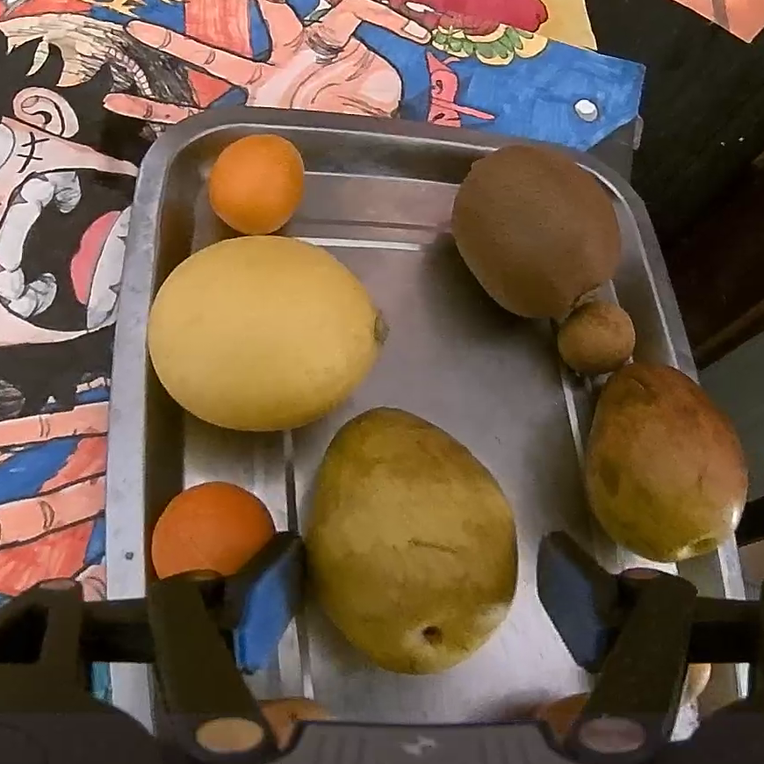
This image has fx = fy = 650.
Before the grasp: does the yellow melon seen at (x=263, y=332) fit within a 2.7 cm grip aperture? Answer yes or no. No
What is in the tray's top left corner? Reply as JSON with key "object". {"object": "small orange fruit"}
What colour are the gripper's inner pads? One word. Blue
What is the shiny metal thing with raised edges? a metal tray
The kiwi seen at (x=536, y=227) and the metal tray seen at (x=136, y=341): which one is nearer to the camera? The metal tray
